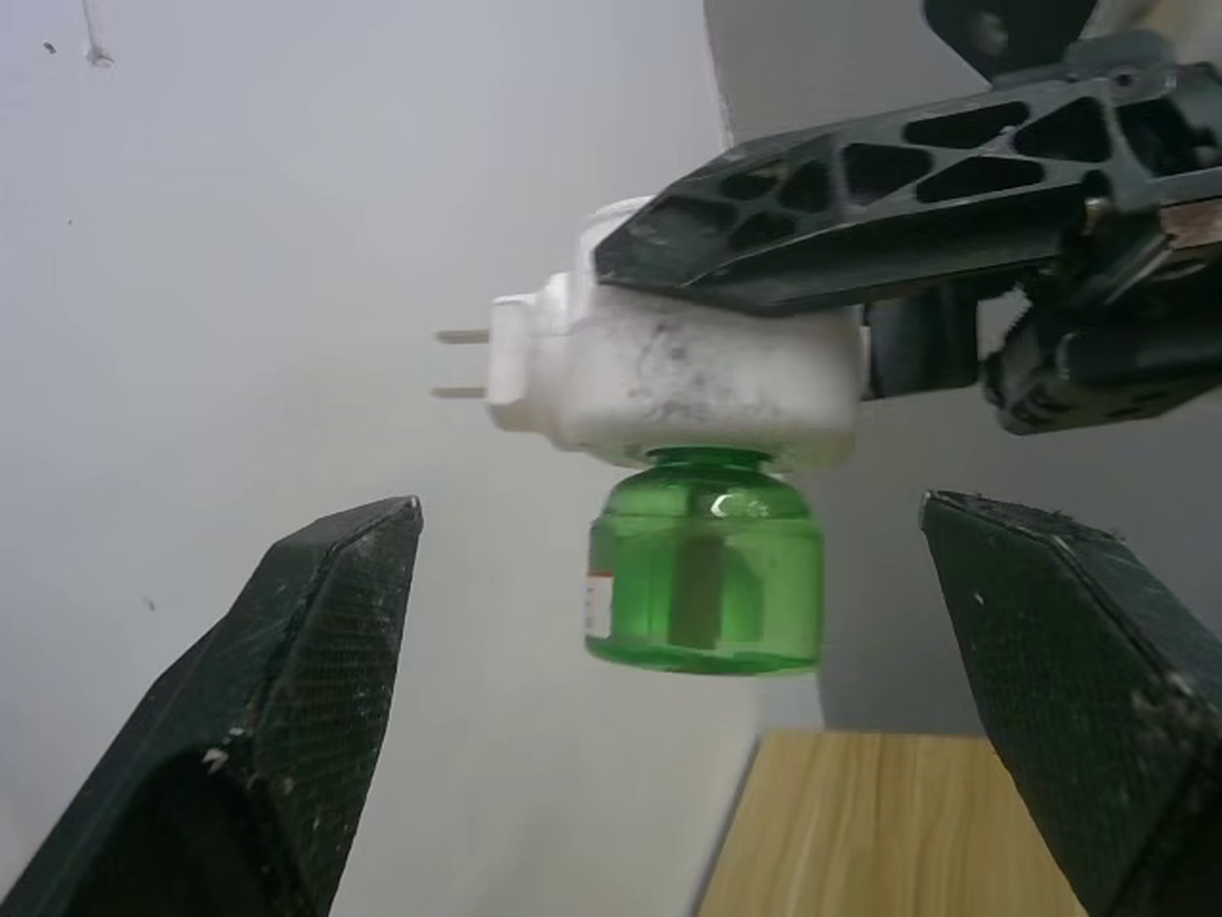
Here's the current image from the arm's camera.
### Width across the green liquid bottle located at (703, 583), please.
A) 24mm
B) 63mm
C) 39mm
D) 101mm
C)

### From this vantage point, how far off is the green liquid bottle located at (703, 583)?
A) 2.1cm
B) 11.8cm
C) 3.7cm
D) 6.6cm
B)

